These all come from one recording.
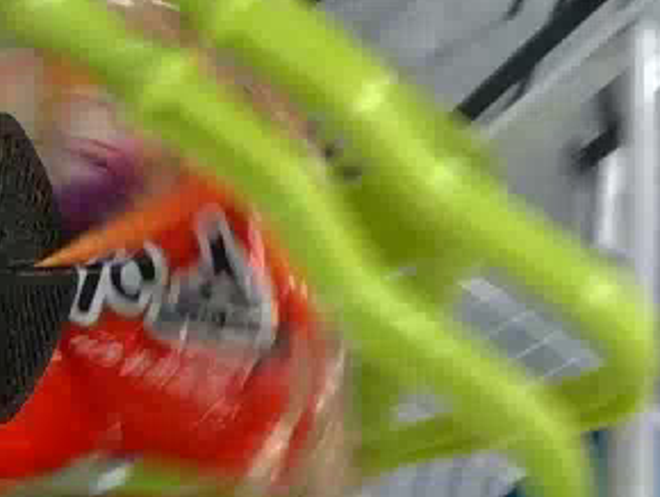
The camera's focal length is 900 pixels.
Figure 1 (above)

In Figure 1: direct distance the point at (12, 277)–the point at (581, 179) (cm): 202.8
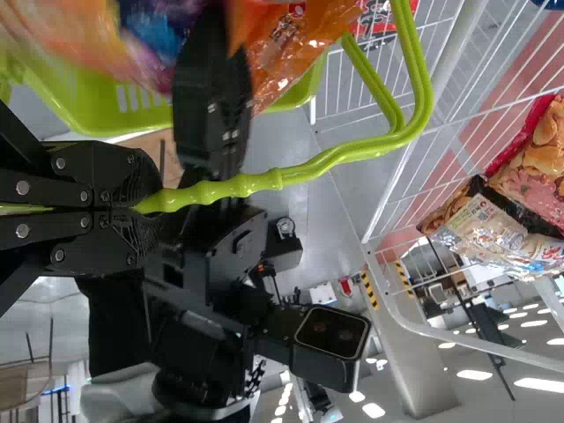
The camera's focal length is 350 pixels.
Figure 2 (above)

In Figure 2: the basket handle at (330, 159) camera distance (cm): 19.3
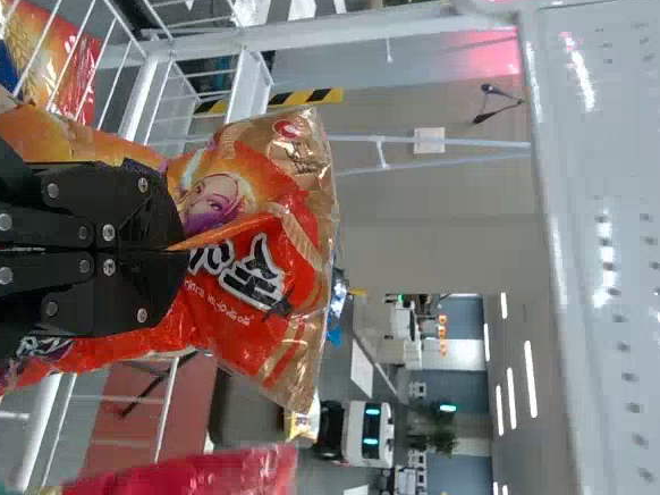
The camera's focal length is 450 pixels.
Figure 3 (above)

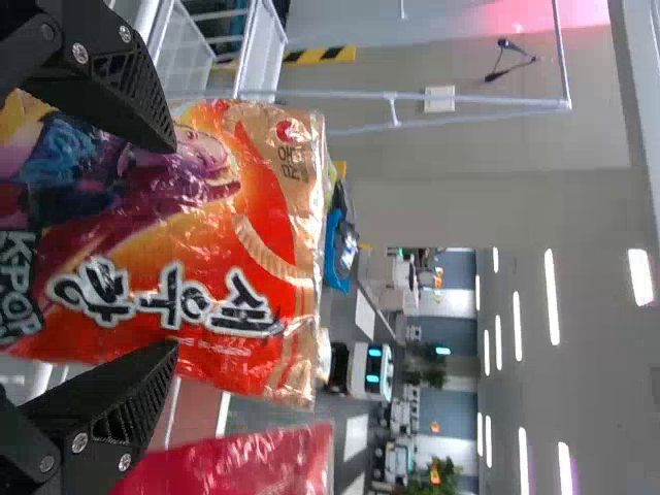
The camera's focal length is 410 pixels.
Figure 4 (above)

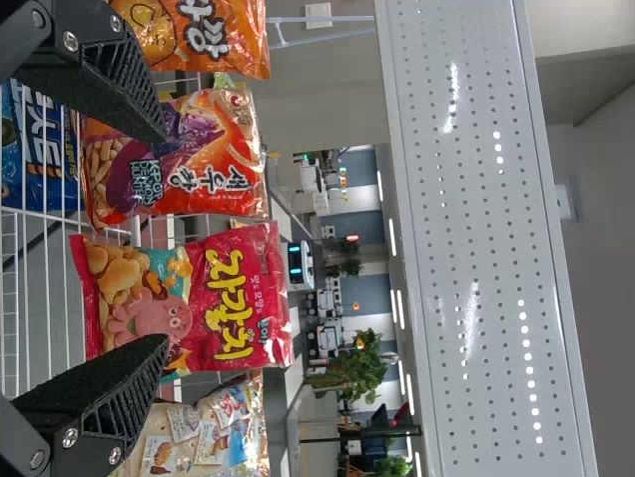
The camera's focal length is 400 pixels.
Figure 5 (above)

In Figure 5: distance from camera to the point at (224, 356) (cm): 43.3
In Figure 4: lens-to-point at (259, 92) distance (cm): 144.6
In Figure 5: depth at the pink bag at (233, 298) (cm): 43.6
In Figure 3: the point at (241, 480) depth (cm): 24.1
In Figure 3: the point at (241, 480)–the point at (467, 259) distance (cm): 172.1
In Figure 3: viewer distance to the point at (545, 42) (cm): 34.0
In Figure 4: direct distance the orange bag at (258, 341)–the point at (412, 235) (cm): 185.6
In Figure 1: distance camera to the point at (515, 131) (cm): 38.6
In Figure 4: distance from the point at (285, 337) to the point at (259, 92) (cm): 140.3
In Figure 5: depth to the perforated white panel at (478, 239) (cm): 47.2
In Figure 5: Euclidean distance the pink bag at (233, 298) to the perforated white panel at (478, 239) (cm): 29.7
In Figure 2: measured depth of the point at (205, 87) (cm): 14.2
